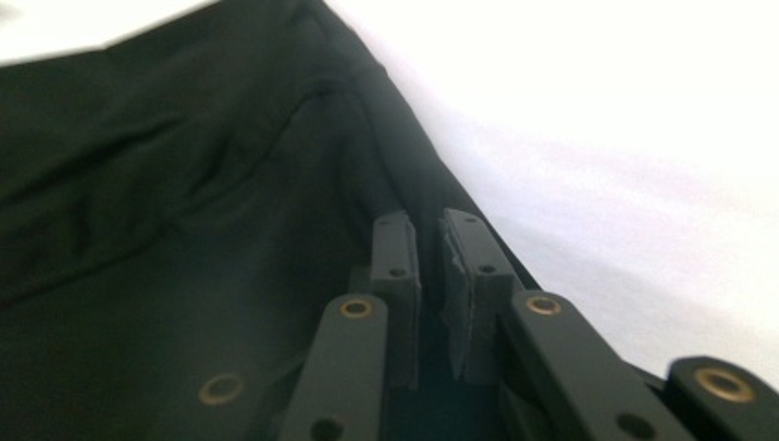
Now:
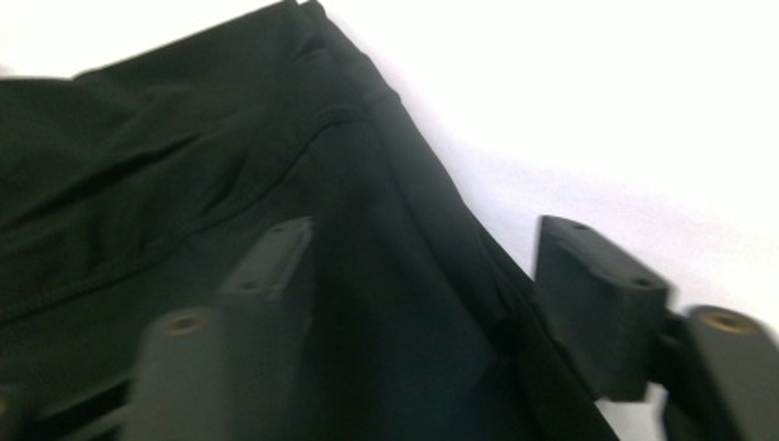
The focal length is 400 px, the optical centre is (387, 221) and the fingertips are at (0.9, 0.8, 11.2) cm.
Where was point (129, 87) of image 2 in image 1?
[123, 66]
